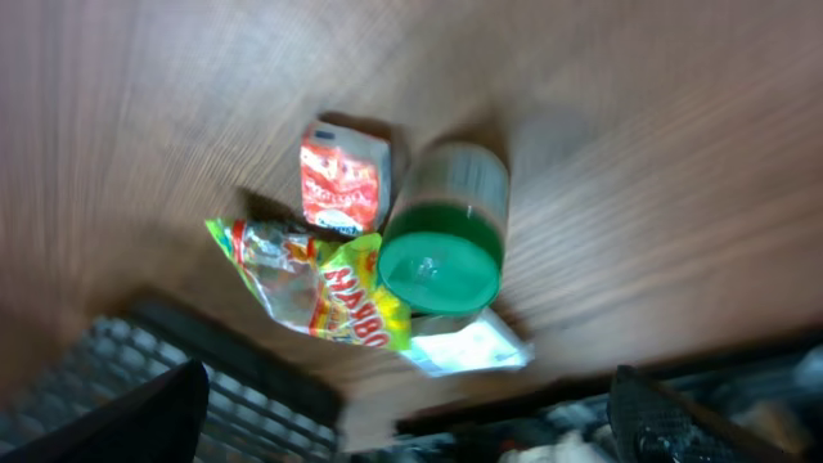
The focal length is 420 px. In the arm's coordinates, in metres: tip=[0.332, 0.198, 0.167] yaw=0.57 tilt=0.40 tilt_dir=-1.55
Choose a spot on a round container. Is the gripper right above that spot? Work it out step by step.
Round container: pixel (444, 237)
Where the gripper would land: (483, 66)
Error right in the image ≈ -0.004 m
Error up in the image ≈ -0.047 m
Image right, in the arm's axes = (cos(yaw), sin(yaw)) = (cos(0.57), sin(0.57)) = (0.842, 0.540)
Image up, in the arm's axes = (-sin(yaw), cos(yaw)) = (-0.540, 0.842)
Move = error right × image right + error up × image up = -0.004 × (0.842, 0.540) + (-0.047) × (-0.540, 0.842) = (0.022, -0.042) m
New position = tip + move = (0.332, 0.198) + (0.022, -0.042) = (0.354, 0.156) m
Distance to move = √(0.022² + (-0.042)²) = 0.047 m
Lined up (within 0.02 m)? 0.047 ≥ 0.02, so no
